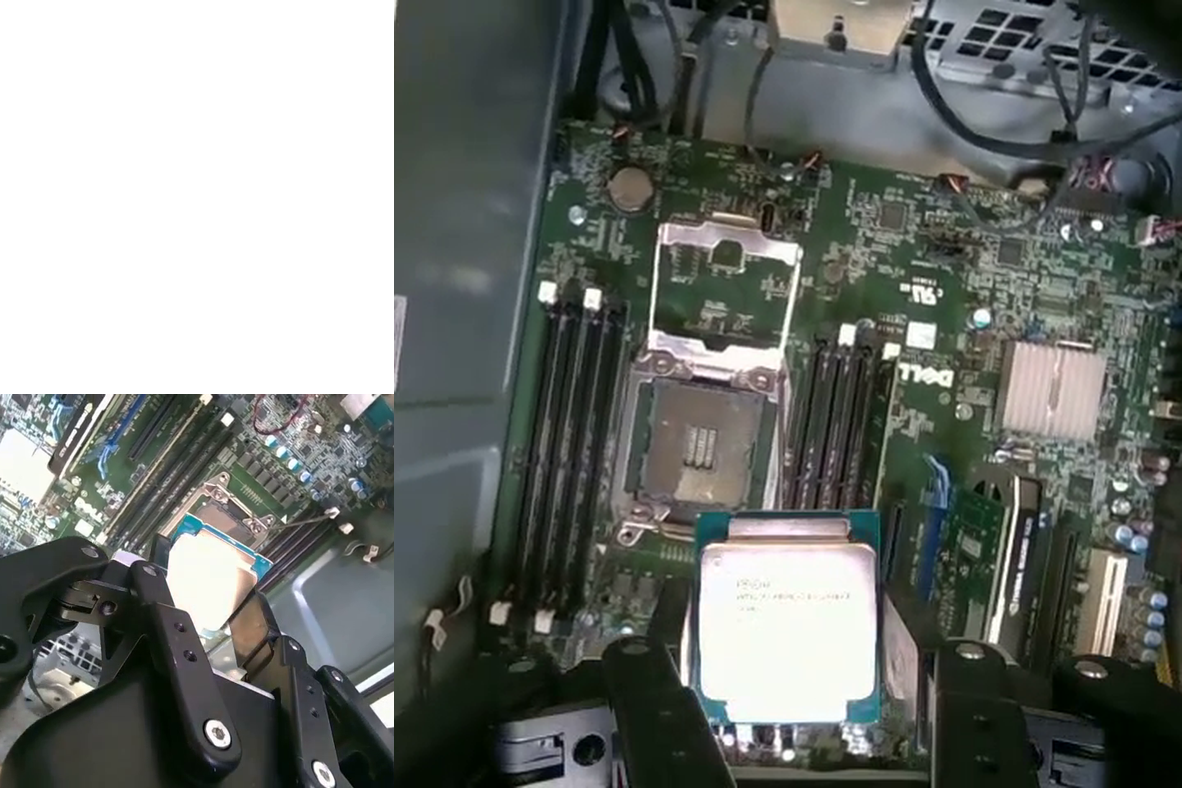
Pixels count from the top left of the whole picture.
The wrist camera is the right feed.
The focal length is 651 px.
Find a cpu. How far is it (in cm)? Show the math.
Location: (787, 633)
Edges: (785, 513), (785, 723)
Size in the image = 723 - 513 = 210 px
Real size ≈ 4.9 cm
Distance from the camera = focal length · real size / size in the image = 651 · 4.9 / 210 = 15.2 cm
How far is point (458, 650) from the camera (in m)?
0.286
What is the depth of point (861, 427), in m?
0.301
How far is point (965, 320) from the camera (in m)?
0.306
